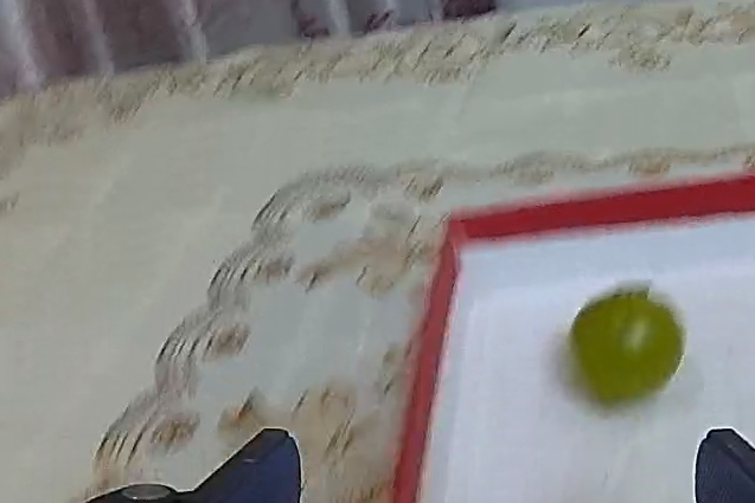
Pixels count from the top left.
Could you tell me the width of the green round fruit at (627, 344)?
About 1.3 inches

